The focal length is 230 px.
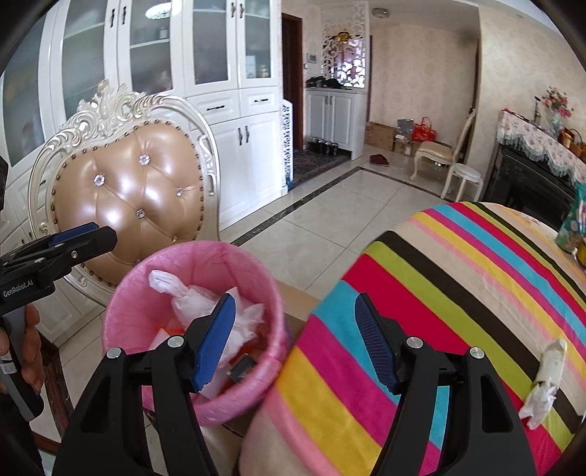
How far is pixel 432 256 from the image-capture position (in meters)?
0.34

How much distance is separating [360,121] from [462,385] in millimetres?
3262

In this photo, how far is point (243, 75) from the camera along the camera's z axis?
1180 mm

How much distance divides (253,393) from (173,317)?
0.797 ft

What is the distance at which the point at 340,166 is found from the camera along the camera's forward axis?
2.74 m

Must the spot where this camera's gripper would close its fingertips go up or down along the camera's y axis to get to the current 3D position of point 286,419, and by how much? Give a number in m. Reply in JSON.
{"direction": "down", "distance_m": 0.134}

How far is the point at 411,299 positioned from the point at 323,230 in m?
1.41

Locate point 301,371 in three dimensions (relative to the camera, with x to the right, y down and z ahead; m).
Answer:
(0.007, 0.137, 0.210)

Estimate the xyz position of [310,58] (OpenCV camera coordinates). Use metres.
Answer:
(0.216, -2.617, 2.431)

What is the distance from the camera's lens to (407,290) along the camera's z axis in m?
0.29

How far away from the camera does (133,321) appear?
9.96 inches

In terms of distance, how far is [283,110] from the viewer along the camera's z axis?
65.21 inches

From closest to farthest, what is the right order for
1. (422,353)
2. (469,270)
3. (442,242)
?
(422,353) → (469,270) → (442,242)

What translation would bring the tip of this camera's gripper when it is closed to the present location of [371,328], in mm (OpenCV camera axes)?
(33, 2, -39)

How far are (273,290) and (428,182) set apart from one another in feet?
9.45

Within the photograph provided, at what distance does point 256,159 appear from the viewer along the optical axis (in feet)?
5.38

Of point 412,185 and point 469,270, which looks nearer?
point 469,270

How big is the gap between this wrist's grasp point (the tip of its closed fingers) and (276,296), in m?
0.12

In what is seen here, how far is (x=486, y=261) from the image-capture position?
324 millimetres

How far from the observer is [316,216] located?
1.83m

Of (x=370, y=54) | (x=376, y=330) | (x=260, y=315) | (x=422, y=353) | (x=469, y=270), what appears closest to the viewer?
(x=422, y=353)

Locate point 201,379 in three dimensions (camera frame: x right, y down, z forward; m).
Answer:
(-0.033, 0.049, 0.064)

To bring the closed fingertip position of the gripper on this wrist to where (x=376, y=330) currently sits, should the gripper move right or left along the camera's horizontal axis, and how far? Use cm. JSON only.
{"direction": "right", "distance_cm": 3.3}

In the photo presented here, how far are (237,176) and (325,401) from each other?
5.213 ft

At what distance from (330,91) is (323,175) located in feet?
4.19

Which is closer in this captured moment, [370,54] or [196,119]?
[196,119]

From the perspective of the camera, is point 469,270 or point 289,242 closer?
point 469,270
